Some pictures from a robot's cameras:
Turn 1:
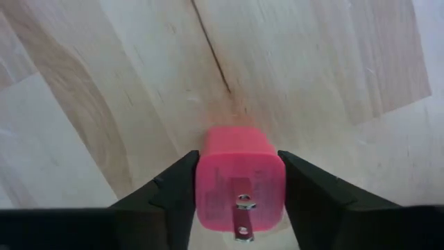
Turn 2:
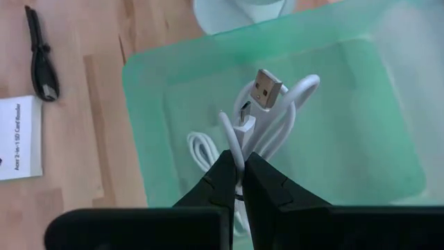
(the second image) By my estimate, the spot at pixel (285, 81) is 23 cm from the camera.
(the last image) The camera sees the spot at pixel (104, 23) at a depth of 25 cm.
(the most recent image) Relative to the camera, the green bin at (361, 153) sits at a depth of 22 cm.
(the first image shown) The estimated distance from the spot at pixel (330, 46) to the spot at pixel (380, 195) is 9 cm.
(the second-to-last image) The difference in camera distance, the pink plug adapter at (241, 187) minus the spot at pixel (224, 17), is -3 cm.
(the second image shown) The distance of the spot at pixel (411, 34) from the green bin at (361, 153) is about 14 cm.
